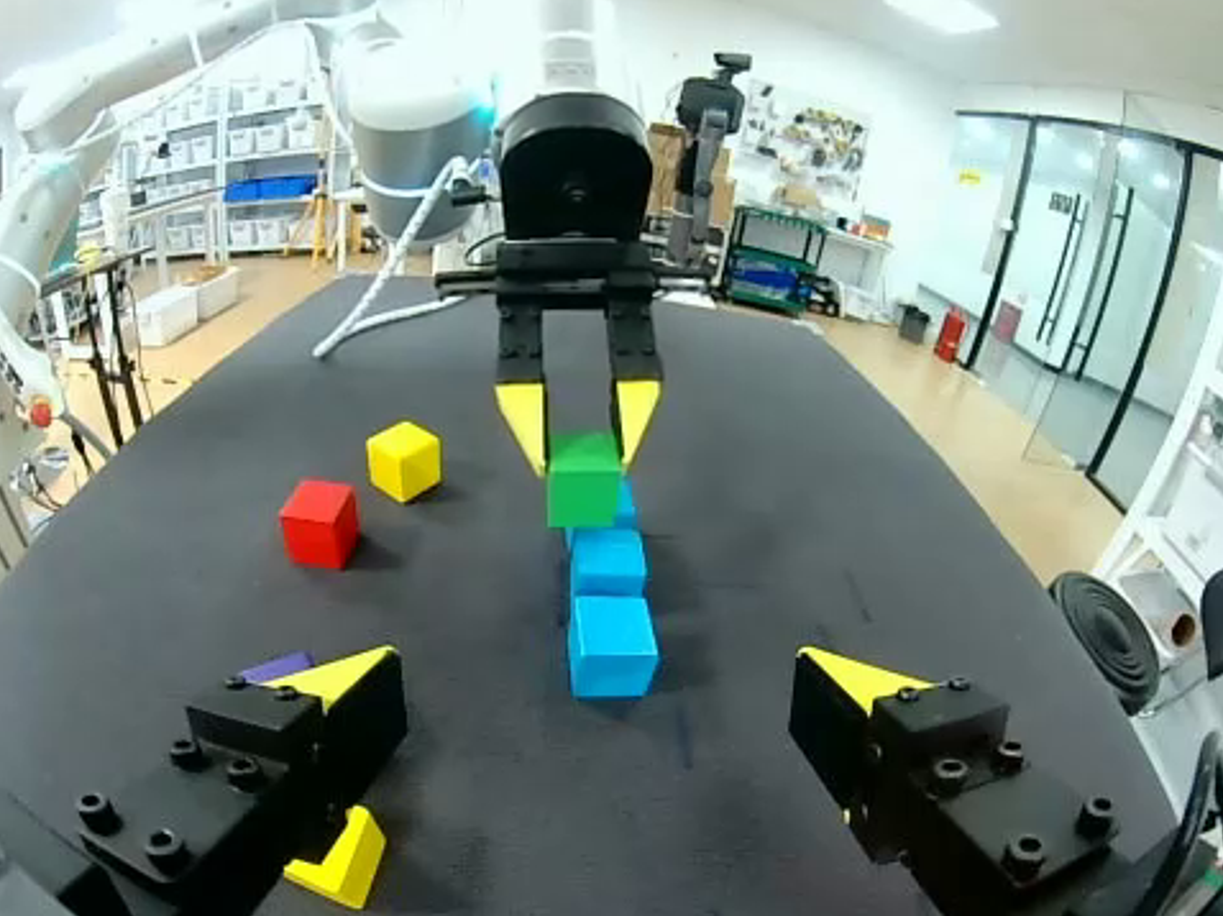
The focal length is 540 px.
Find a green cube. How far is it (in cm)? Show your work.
Pixel: (587, 472)
Opposite edges: (584, 433), (584, 525)
Size in the image = 525 - 433 = 92 px
True size ~ 4.0 cm
Depth = focal length * true size / size in the image = 540 * 4.0 / 92 = 23.5 cm
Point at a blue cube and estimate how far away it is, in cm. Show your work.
Pixel: (610, 633)
Opposite edges: (569, 647), (656, 647)
Size in the image = 656 - 569 = 87 px
True size ~ 3.2 cm
Depth = focal length * true size / size in the image = 540 * 3.2 / 87 = 19.9 cm
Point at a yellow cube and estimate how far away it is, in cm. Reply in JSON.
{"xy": [405, 454], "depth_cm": 27.3}
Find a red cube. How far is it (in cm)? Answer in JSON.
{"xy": [321, 513], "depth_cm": 22.2}
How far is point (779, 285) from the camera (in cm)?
389.5
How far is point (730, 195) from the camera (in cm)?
350.1
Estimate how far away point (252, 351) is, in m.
0.419
